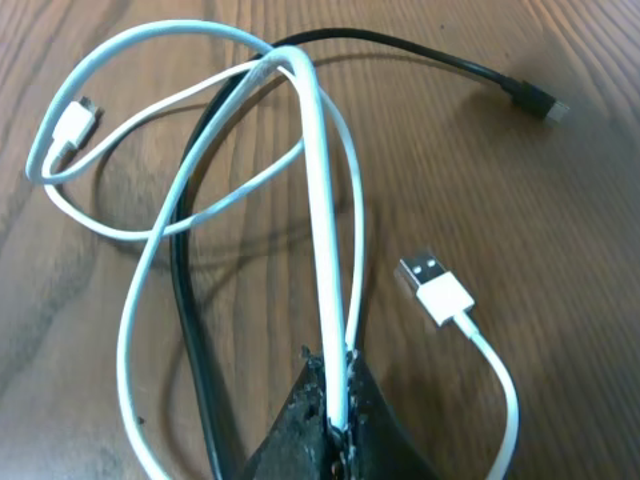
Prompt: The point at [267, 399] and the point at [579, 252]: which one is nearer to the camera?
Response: When the point at [267, 399] and the point at [579, 252] are compared by distance to the camera, the closer is the point at [267, 399].

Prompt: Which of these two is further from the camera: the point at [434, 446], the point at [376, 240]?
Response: Out of the point at [434, 446] and the point at [376, 240], the one further from the camera is the point at [376, 240].

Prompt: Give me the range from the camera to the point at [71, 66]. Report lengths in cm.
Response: The estimated depth of the point at [71, 66] from the camera is 20.1 cm.

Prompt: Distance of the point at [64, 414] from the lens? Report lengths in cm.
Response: The point at [64, 414] appears at a camera distance of 11.9 cm.

